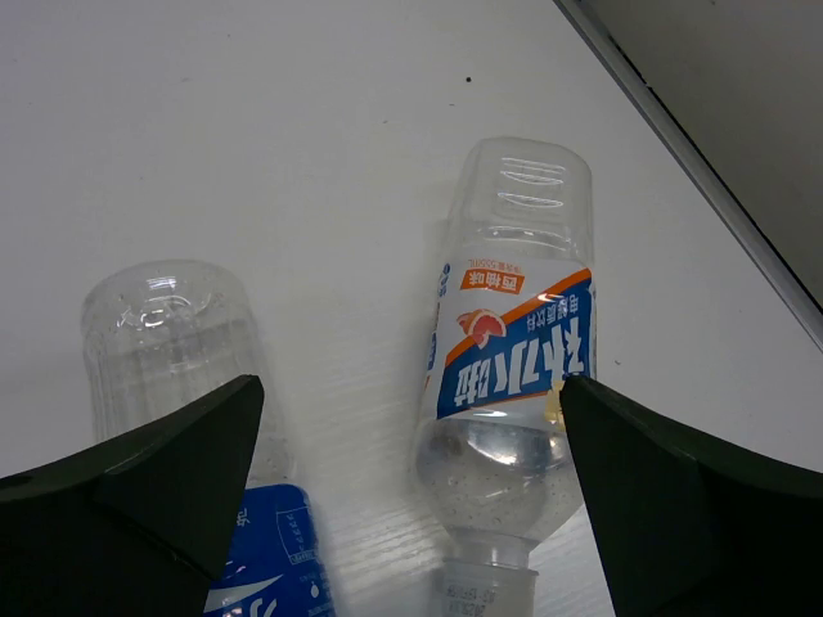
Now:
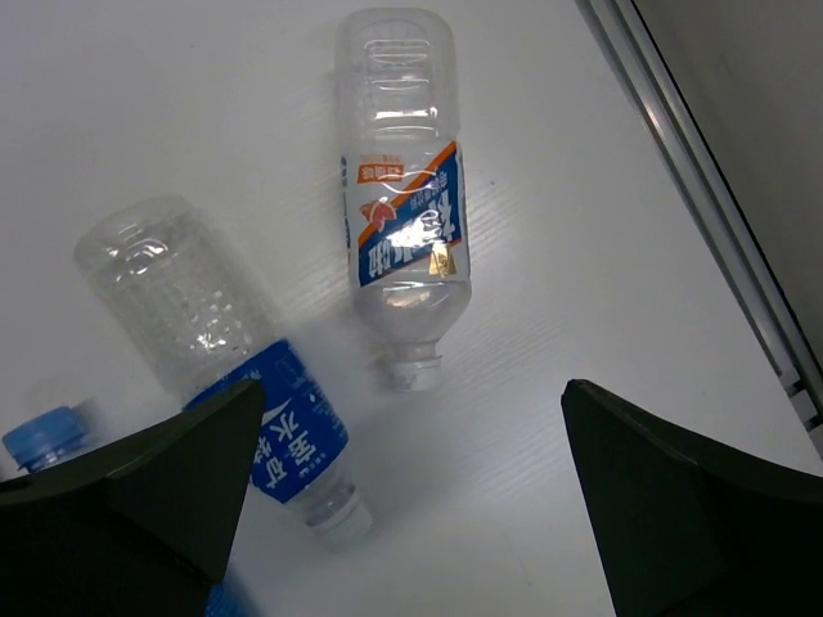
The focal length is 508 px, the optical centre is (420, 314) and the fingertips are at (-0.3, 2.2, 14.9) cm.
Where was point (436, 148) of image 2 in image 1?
[566, 269]
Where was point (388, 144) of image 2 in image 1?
[508, 254]
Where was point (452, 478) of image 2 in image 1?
out of view
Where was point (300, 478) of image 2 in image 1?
out of view
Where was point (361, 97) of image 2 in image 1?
[483, 206]
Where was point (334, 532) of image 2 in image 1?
out of view
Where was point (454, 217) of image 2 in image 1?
[584, 356]
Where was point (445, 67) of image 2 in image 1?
[583, 203]
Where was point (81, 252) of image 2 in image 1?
[93, 295]
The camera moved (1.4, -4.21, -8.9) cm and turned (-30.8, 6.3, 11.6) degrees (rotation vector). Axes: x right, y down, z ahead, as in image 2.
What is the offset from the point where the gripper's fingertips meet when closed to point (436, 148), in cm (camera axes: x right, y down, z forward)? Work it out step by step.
Match in image 1: (566, 269)
Lens distortion: small
Corrected for the turn = (566, 269) rotated by (30.8, -6.3, -11.6) degrees = (487, -78)
Parallax in y = -78 - 148 = -226 px
Pixels from centre = -78 - 314 = -392 px
Depth = (focal length * move down - pixels from centre * move ahead) / parallax = (508 * (-4.21) - (-392) * (-8.9)) / (-226) = (-2138.68 - 3488.8) / (-226) = -5627.48 / (-226) = 24.9 cm
Right of the camera = (x - centre x) * depth / focal length = (436 - 420) * 24.9 / 508 = 0.8 cm
Down from the camera = (y - centre y) * depth / focal length = (148 - 314) * 24.9 / 508 = -8.1 cm
Offset = (right, down, depth) - fingertips = (0.8, -8.1, 24.9) - (-0.3, 2.2, 14.9) = (1.1, -10.3, 10.0) cm
If I closed now, would that point be between the fingertips? no
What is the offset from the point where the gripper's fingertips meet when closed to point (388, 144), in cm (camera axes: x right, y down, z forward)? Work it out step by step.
Match in image 1: (508, 254)
Lens distortion: small
Corrected for the turn = (508, 254) rotated by (30.8, -6.3, -11.6) degrees = (416, -88)
Parallax in y = -88 - 144 = -232 px
Pixels from centre = -88 - 314 = -402 px
Depth = (focal length * move down - pixels from centre * move ahead) / parallax = (508 * (-4.21) - (-402) * (-8.9)) / (-232) = (-2138.68 - 3577.8) / (-232) = -5716.48 / (-232) = 24.6 cm
Right of the camera = (x - centre x) * depth / focal length = (388 - 420) * 24.6 / 508 = -1.5 cm
Down from the camera = (y - centre y) * depth / focal length = (144 - 314) * 24.6 / 508 = -8.2 cm
Offset = (right, down, depth) - fingertips = (-1.5, -8.2, 24.6) - (-0.3, 2.2, 14.9) = (-1.2, -10.4, 9.7) cm
If I closed now, would that point be between the fingertips? no
